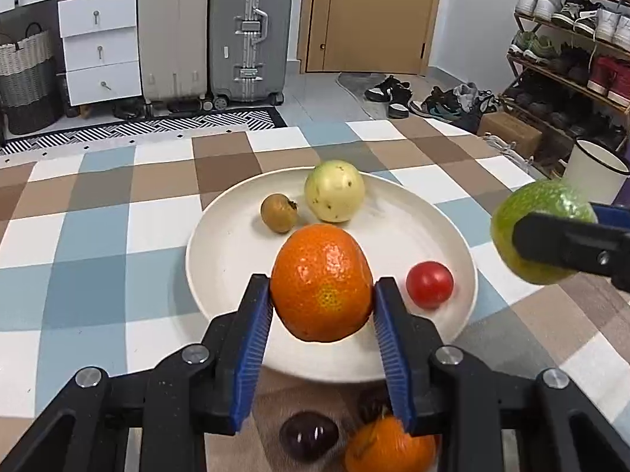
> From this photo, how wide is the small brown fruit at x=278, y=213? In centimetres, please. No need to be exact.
4 cm.
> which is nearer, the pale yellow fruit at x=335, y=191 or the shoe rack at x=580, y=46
The pale yellow fruit.
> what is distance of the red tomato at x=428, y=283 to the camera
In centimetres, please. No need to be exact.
28 cm.
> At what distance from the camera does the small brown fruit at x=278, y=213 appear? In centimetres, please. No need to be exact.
35 cm.
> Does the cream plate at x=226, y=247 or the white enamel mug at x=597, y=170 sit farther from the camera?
The white enamel mug.
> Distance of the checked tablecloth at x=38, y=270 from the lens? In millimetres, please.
274 mm.
